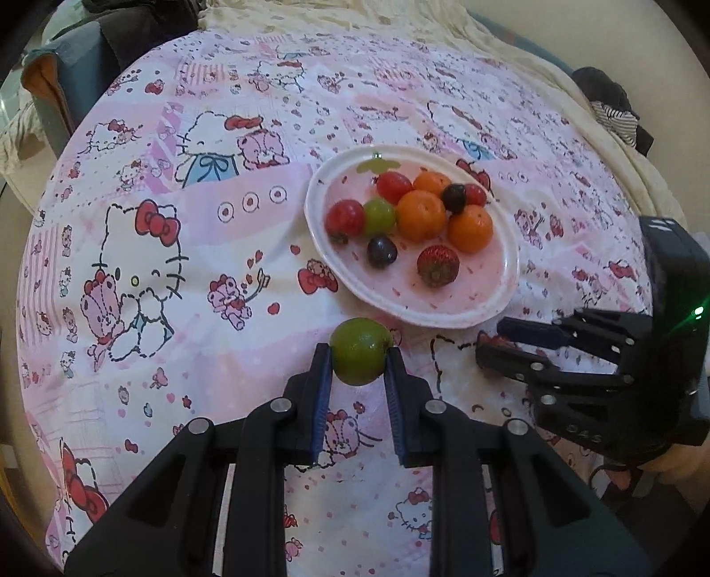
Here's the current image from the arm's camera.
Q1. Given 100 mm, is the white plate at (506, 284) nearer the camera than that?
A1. no

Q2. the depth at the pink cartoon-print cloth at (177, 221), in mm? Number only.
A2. 174

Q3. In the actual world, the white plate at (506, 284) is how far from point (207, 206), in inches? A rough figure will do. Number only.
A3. 10

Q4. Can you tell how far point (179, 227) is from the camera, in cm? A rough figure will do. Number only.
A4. 17

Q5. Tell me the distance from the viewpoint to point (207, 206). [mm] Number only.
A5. 190

